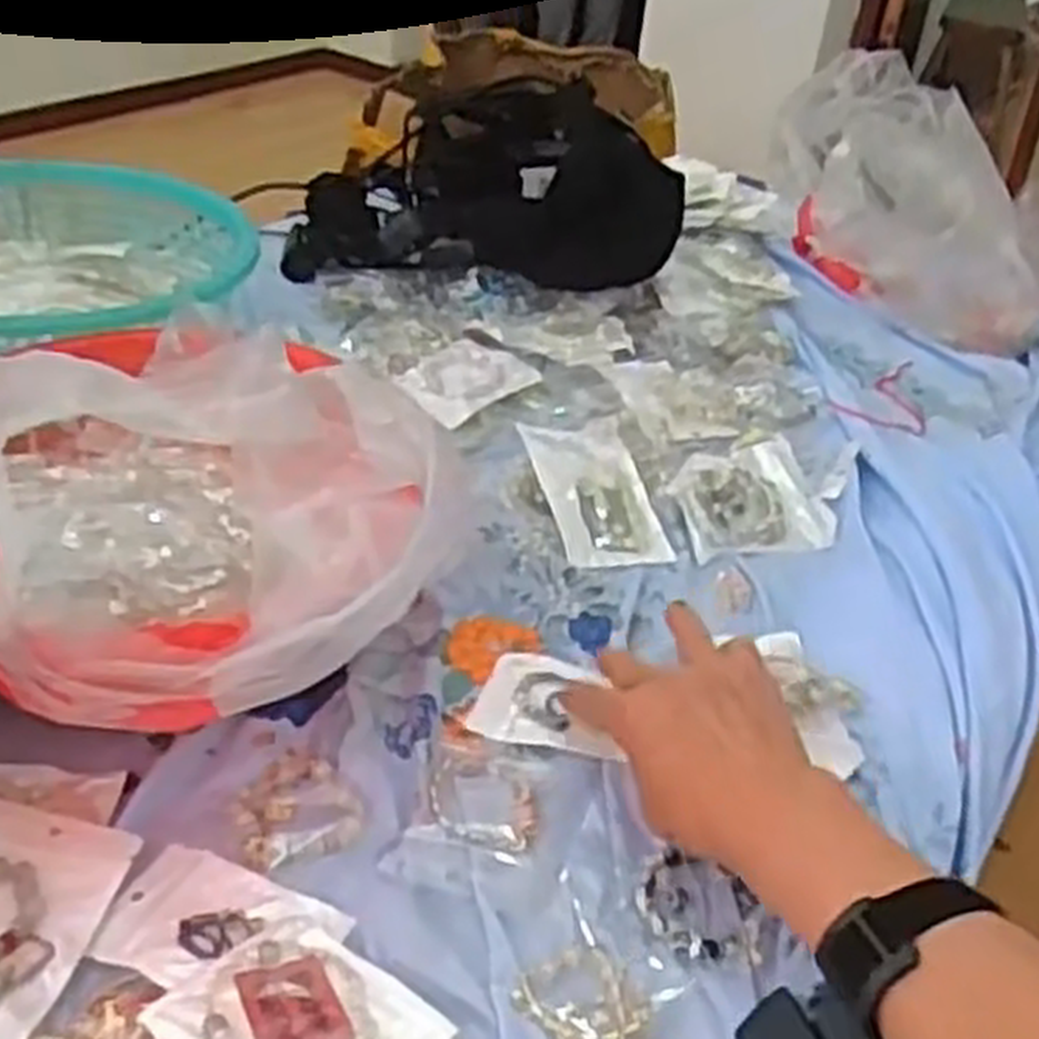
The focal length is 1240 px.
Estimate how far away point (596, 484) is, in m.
0.818
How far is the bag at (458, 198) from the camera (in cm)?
111.6
